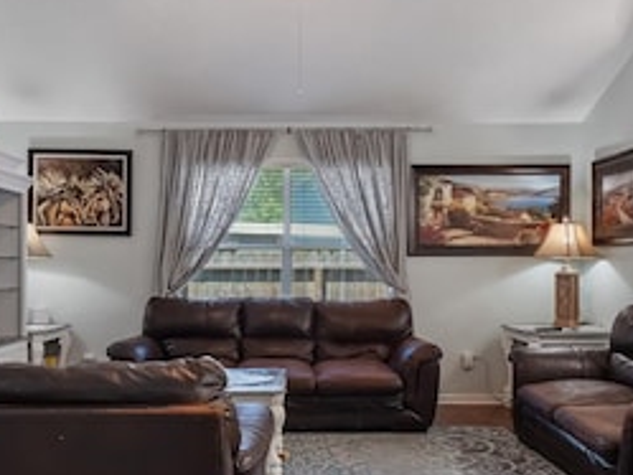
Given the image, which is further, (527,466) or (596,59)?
(596,59)

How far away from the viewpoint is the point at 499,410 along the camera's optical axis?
5976mm

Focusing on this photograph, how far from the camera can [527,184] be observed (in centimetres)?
648

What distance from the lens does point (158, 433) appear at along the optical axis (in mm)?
1999

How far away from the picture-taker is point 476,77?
19.1ft

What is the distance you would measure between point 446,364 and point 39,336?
3414 millimetres

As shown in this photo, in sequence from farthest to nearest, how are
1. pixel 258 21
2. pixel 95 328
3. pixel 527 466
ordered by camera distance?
1. pixel 95 328
2. pixel 258 21
3. pixel 527 466

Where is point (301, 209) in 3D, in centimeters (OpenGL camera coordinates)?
(-15, 24, -648)

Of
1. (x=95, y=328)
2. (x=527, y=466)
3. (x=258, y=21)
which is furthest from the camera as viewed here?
(x=95, y=328)

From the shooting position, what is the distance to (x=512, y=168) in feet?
21.2

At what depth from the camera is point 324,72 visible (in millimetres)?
5703

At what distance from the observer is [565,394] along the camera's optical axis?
14.4 ft

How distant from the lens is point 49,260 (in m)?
6.30

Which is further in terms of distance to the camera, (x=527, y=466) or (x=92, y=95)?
(x=92, y=95)

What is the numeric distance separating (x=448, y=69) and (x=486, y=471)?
305 centimetres

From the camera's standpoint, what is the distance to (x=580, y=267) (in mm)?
6468

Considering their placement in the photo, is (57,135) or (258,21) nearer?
(258,21)

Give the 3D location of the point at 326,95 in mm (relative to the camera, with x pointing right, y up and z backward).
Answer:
(70, 1168, -6037)

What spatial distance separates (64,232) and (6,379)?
4474 millimetres

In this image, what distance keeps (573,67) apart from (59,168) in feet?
14.2

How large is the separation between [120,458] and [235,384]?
6.54 feet

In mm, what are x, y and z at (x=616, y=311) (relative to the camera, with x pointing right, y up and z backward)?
(2398, -600, -5913)

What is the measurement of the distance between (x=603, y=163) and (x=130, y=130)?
4.00 meters
